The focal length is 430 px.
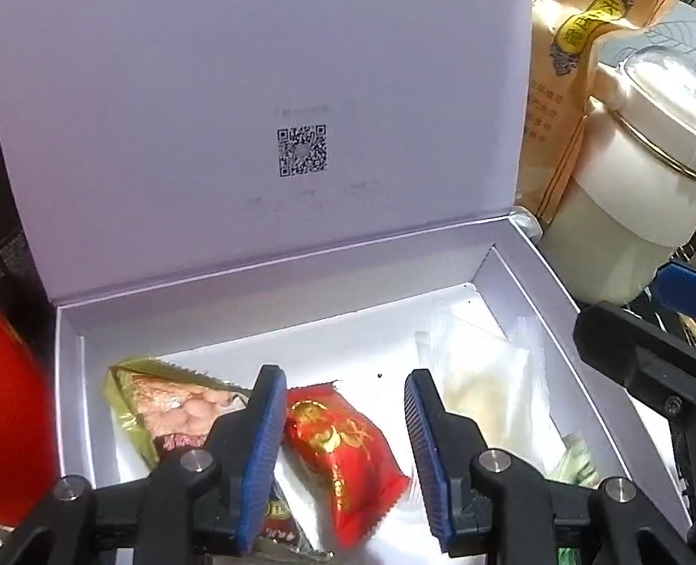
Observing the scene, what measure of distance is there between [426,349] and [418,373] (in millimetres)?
105

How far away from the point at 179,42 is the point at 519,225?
0.628 feet

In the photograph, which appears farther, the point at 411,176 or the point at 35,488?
the point at 411,176

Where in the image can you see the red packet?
(343, 453)

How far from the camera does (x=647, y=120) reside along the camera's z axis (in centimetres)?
16.2

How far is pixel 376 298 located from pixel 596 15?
18.3 cm

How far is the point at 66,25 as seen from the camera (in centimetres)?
9.8

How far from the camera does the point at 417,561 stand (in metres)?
0.156

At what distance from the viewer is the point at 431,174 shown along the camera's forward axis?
180 millimetres

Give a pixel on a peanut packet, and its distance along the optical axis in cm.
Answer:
[175,403], 14.3 cm

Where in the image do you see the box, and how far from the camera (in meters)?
(272,299), 0.191 meters

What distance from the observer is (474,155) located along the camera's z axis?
183 mm

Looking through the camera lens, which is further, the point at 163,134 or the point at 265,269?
the point at 265,269

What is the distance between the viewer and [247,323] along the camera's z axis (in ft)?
0.644

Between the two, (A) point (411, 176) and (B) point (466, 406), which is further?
(B) point (466, 406)

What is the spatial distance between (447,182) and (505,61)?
0.062m

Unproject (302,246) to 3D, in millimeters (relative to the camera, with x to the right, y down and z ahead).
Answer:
(-19, -15, 176)

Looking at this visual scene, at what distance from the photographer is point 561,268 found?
0.243 metres

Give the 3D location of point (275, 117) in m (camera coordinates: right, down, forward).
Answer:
(-0.026, -0.058, 0.143)

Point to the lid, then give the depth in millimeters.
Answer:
(258, 39), 126 millimeters

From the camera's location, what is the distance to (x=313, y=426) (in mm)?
155
